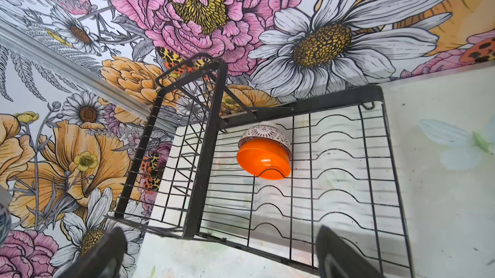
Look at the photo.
[request] Determine the left-right offset of the plain orange bowl near (258, 149) from the fingertips. Report lengths in centimeters. Leave out the unit. Use signs: + is right.
[reply] 8.4
[request] How long is a straight line from the fingertips to the dish rack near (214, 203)? Report lengths in centimeters. Leave out the unit.
[reply] 43.3
[request] Right or left: which way to slide the gripper toward the white maroon-patterned bowl near (262, 130)?
[reply] right
[request] Ignoring left-right and up-down, how far ahead of the fingers along the gripper's pointing direction is the plain orange bowl near (258, 149)? Report lengths in centimeters. Leave out the unit.
[reply] 27.5
[request] tcp to the white maroon-patterned bowl near (262, 130) along the approach axis, how far
Report lengths in centimeters. Leave out the unit.
[reply] 27.8
